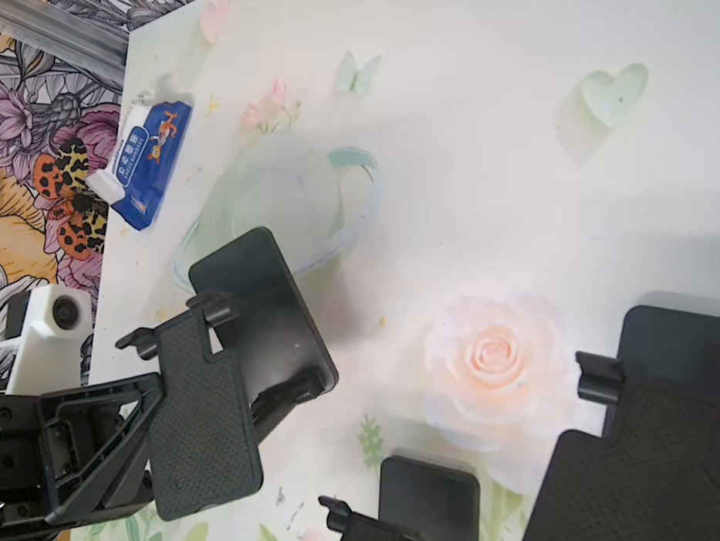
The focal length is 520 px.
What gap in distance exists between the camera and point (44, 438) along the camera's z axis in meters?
0.262

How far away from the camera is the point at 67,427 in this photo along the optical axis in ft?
0.888

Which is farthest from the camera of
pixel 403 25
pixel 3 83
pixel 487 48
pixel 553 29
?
pixel 3 83

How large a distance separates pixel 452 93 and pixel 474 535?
0.273 m

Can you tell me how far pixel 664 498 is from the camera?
18.9 cm

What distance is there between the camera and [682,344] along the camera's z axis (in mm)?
272

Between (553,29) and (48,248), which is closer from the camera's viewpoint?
(553,29)

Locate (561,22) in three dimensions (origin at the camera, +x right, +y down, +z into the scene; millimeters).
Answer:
(122, -142, 335)

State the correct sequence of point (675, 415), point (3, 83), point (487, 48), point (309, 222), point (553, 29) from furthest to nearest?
point (3, 83) → point (309, 222) → point (487, 48) → point (553, 29) → point (675, 415)

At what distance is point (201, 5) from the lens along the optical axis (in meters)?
0.567

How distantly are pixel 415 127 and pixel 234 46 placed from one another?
0.811 ft

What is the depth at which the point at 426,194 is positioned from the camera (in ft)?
1.235

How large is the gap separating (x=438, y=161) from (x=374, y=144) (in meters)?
0.060

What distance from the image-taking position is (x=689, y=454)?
19.4cm

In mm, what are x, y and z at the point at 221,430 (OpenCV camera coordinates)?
(-69, 73, 248)

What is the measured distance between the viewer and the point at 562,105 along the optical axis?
12.90 inches

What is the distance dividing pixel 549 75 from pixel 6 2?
0.615 meters

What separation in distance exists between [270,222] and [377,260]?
126 millimetres

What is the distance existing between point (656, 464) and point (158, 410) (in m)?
0.222

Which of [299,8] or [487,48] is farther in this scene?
[299,8]

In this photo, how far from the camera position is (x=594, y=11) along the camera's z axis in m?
0.324

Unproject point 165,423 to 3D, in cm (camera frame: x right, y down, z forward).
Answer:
(-10.1, 7.3, 25.8)

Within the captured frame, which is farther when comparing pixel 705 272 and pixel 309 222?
pixel 309 222
